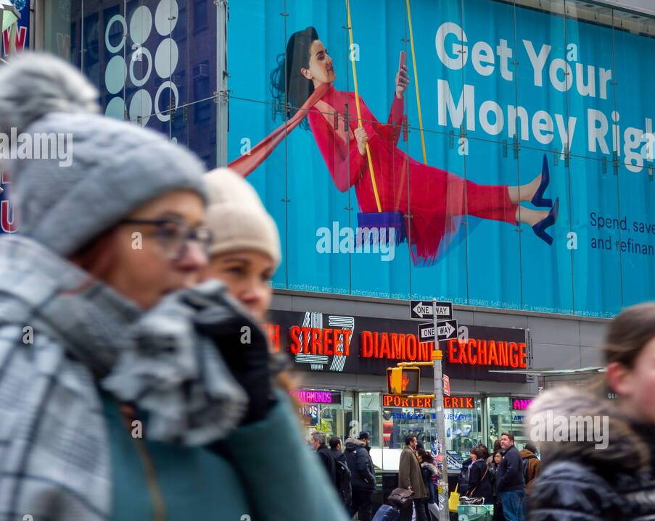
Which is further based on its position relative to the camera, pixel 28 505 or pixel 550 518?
pixel 550 518

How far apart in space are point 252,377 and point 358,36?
2978 cm

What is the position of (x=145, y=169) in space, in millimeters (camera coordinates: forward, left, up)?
(1827, 250, 125)

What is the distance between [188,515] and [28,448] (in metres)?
0.24

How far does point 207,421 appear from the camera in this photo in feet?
5.65

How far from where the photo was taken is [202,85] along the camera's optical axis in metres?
29.2

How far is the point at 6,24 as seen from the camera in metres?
15.4

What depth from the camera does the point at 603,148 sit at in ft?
116

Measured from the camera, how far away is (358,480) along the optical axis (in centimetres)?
2348

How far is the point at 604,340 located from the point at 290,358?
4.80ft

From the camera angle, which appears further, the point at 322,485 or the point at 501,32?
the point at 501,32

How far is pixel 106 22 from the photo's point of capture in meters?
31.6

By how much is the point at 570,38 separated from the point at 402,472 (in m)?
15.7

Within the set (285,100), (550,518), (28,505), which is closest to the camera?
(28,505)

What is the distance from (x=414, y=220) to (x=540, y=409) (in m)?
28.4

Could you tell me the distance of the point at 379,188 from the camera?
1213 inches

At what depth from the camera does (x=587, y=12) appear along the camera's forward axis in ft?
117

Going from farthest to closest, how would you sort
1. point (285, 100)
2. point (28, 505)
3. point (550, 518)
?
point (285, 100) → point (550, 518) → point (28, 505)

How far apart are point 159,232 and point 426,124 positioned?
3049 cm

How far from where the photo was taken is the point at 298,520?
6.18ft

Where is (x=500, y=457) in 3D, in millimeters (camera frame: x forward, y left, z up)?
(23713, -3115, -3545)

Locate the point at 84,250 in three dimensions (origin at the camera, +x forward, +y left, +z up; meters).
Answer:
(1.82, 0.33, 0.01)

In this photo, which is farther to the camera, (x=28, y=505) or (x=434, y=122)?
(x=434, y=122)
